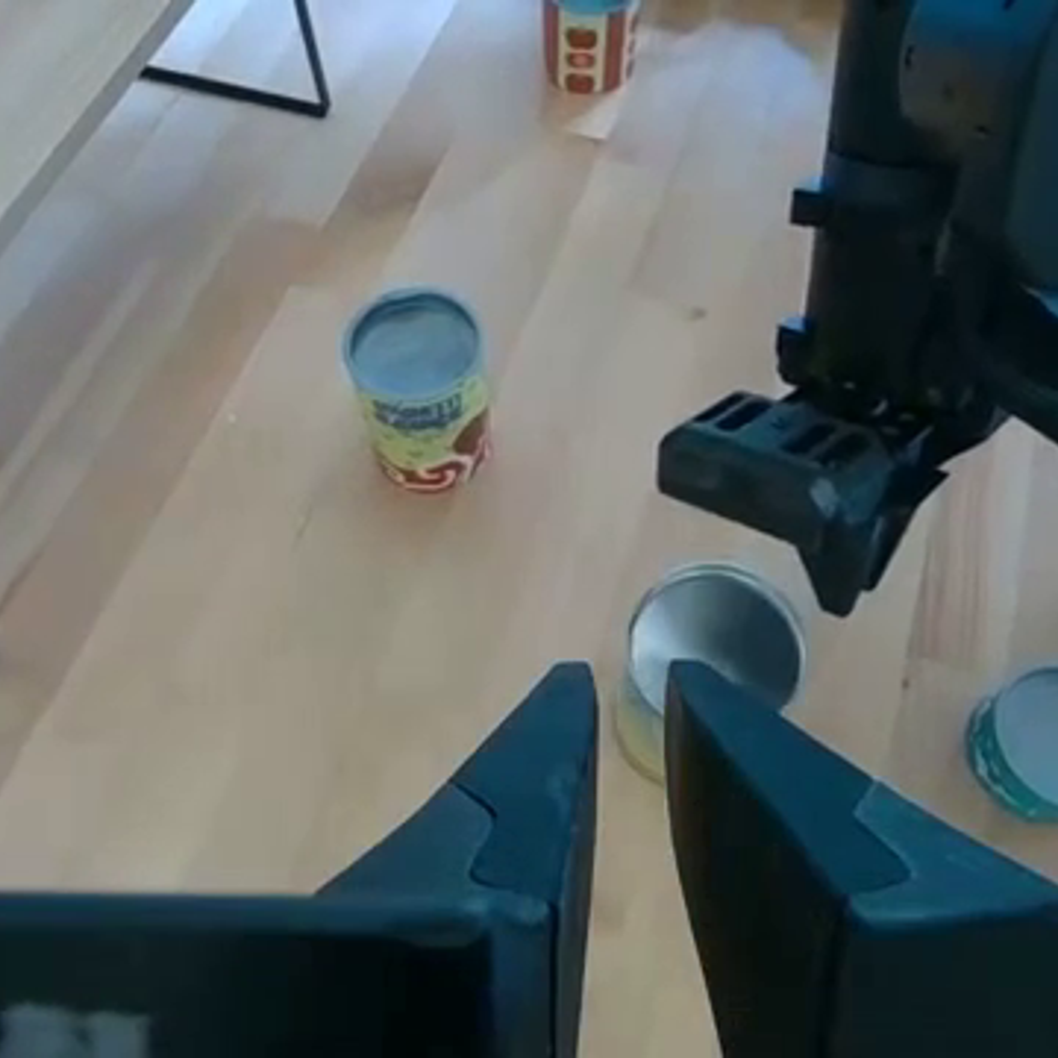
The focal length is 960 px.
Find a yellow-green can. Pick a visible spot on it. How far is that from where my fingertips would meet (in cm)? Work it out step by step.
Where the fingertips would meet: pixel (619, 705), depth ~ 11.0 cm
Yellow-green can: pixel (415, 336), depth ~ 44.1 cm
Ahead = object depth - fingertip depth = 44.1 - 11.0 = 33.1 cm
Right of the fingertips ~ -6.3 cm
Down from the fingertips ~ -11.3 cm
Total distance = sqrt(ahead**2 + right**2 + down**2) = sqrt(33.1**2 + (-6.3)**2 + (-11.3)**2) = 35.5 cm
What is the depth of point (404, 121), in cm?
61.8
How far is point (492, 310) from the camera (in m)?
0.548
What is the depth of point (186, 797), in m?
0.425
